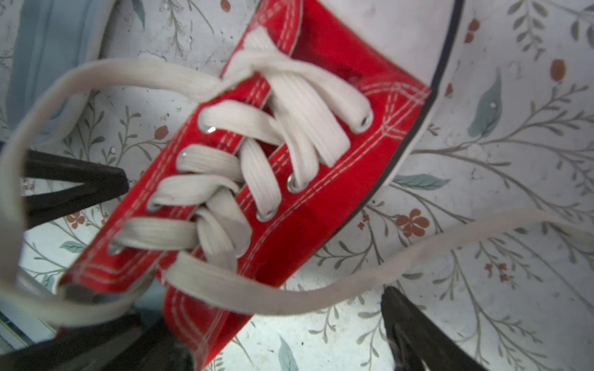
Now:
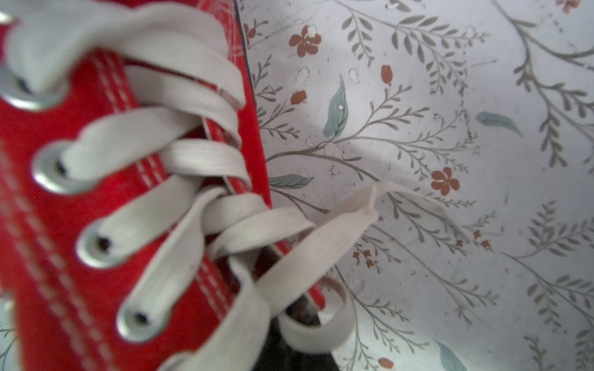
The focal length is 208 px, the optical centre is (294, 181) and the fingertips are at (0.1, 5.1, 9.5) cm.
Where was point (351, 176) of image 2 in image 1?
[495, 182]
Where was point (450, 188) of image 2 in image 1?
out of view
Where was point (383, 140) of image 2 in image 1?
[541, 146]
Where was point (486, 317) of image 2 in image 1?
out of view
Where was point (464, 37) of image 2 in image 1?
out of view
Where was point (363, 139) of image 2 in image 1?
[516, 143]
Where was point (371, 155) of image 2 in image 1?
[524, 161]
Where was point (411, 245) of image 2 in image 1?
[558, 265]
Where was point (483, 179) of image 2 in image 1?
out of view
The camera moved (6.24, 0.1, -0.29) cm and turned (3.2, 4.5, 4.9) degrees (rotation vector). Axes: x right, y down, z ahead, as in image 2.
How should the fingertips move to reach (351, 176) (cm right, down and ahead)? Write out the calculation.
Match in image 1: (495, 182)
Lens distortion: small
Without the rotation = (495, 182) rotated by (-3.2, -4.5, -4.9) degrees = (465, 178)
Shift in x = 465 - 351 = 114 px
Pixels from centre = 465 - 294 = 171 px
Depth = (focal length · move right - pixels from centre · move ahead) / shift = (208 · 6.24 - 171 · (-0.29)) / 114 = (1297.92 - (-49.59)) / 114 = 1347.51 / 114 = 11.8 cm
Right of the camera = (x - centre x) · depth / focal length = (351 - 294) · 11.8 / 208 = 3.2 cm
Down from the camera = (y - centre y) · depth / focal length = (176 - 181) · 11.8 / 208 = -0.3 cm
From the fingertips = (right, down, depth) - fingertips = (3.2, -0.3, 11.8) - (0.1, 5.1, 9.5) = (3.1, -5.4, 2.3) cm
Is that point where the fingertips would close? no
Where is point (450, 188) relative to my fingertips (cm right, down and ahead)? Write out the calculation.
Match in image 1: out of view, so can't triangulate
Estimated depth ≈ 11.3 cm
Right of the camera = (x - centre x) · depth / focal length = (450 - 294) · 11.3 / 208 = 8.5 cm
Down from the camera = (y - centre y) · depth / focal length = (188 - 181) · 11.3 / 208 = 0.4 cm
From the fingertips = (right, down, depth) - fingertips = (8.5, 0.4, 11.3) - (0.1, 5.1, 9.5) = (8.4, -4.7, 1.8) cm
Is that point where the fingertips would close? no
